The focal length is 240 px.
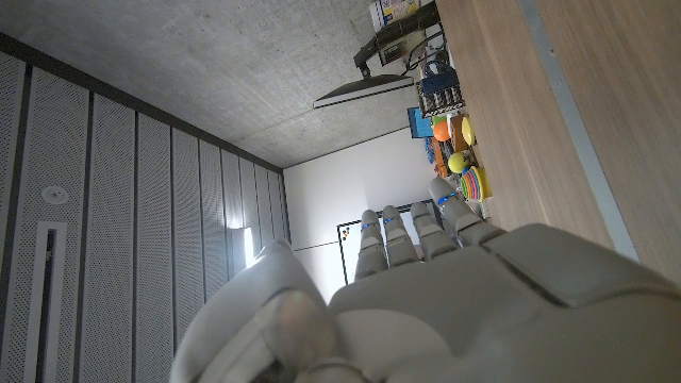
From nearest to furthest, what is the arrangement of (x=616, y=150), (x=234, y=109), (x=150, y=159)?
1. (x=616, y=150)
2. (x=150, y=159)
3. (x=234, y=109)

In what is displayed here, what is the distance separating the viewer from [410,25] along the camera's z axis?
25.94 inches

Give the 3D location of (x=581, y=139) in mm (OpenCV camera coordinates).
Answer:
(189, -46, 186)

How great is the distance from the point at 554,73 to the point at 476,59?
194 millimetres

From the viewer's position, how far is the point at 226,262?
174.4 cm

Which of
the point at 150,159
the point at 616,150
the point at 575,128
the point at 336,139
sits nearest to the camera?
the point at 616,150

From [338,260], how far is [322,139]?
1.087 metres

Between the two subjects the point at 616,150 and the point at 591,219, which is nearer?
the point at 616,150

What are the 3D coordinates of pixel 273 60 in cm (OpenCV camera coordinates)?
(-37.9, -73.7, 132.1)

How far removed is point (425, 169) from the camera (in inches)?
87.50

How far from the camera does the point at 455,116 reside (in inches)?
28.96

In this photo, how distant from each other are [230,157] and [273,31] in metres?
1.131

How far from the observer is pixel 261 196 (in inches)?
89.50

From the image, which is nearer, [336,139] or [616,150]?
[616,150]

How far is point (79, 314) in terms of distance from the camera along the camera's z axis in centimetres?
100.1

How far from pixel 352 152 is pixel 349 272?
1.130 meters

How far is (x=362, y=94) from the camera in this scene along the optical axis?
859mm

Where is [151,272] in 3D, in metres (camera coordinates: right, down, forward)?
(-1.036, 0.349, 1.285)

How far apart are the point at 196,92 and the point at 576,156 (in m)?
1.761

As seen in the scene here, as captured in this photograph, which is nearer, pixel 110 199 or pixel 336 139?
pixel 110 199

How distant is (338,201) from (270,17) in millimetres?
1584

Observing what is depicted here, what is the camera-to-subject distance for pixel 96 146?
1.181 meters

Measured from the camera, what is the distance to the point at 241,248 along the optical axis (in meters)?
1.828
